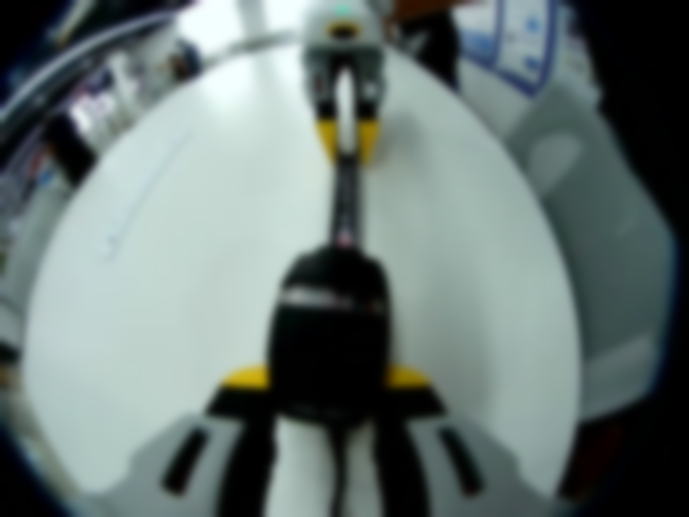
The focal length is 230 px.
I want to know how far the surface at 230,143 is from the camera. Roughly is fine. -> Around 28 cm
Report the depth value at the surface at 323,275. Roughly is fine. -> Around 8 cm
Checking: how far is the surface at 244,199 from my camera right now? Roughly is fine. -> Around 22 cm
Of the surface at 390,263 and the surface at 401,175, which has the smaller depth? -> The surface at 390,263
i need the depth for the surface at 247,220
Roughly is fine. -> Around 20 cm
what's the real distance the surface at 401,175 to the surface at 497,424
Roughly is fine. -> Around 26 cm
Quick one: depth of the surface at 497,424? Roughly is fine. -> Around 11 cm
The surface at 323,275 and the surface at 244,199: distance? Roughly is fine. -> Around 18 cm
